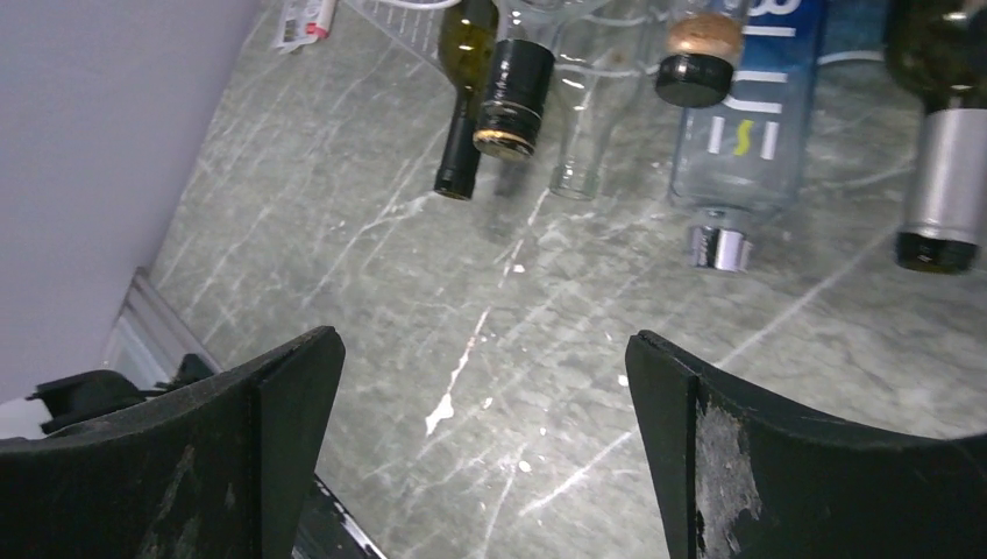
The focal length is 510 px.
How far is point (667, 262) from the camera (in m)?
0.33
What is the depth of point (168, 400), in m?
0.09
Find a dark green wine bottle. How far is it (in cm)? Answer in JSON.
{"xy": [467, 34], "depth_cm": 34.8}
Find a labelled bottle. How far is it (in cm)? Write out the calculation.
Pixel: (704, 41)
Endpoints: (666, 43), (739, 58)
Span in pixels = √((739 − 666)² + (58 − 43)²) = 75 px
True span ≈ 2.7 cm
Depth = focal length × true span ÷ span in pixels = 510 × 2.7 ÷ 75 = 18.4 cm
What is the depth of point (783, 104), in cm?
24.2
